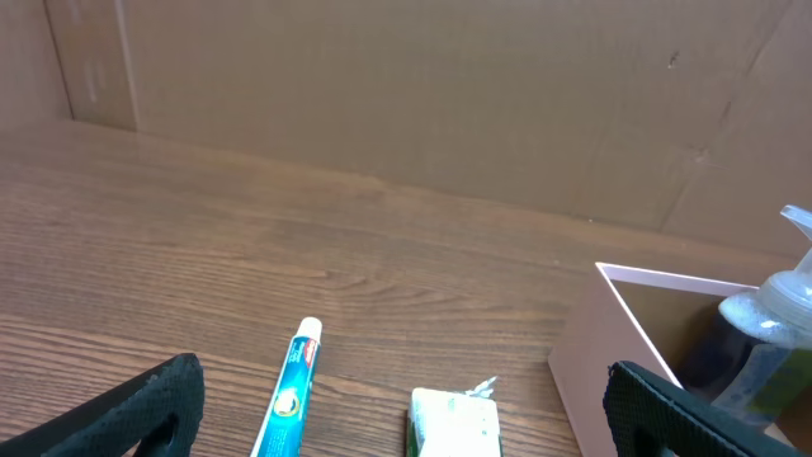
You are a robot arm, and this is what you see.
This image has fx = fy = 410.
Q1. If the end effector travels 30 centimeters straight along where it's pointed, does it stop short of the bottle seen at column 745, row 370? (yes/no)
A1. no

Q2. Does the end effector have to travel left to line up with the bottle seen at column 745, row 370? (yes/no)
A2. no

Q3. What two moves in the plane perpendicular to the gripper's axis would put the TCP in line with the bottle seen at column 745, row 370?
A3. right: 23.1 centimeters; down: 13.5 centimeters

